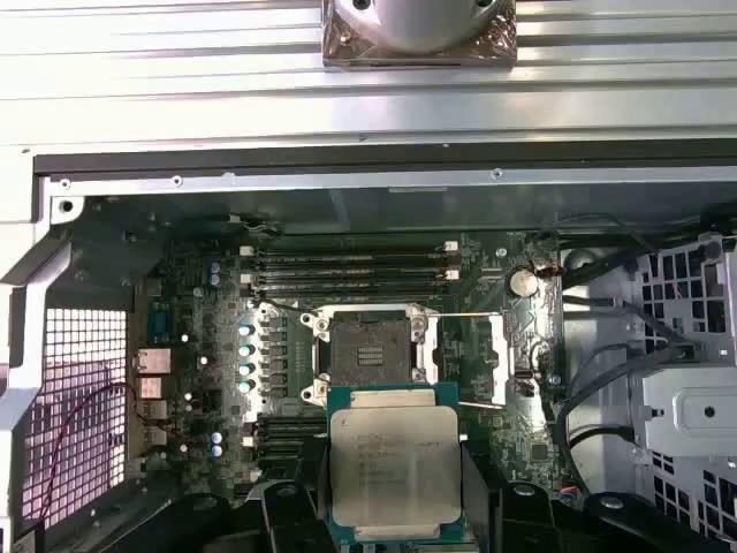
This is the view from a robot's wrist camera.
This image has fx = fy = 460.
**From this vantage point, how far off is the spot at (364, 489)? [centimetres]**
I'd say 15.0 centimetres.

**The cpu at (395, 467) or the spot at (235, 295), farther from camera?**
The spot at (235, 295) lies farther out.

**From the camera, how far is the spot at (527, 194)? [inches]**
It's roughly 9.6 inches from the lens.

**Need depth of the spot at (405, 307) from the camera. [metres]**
0.336 metres, roughly.

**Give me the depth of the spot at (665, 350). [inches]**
Looks like 10.4 inches.

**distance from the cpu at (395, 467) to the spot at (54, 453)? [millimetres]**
190 millimetres or so.

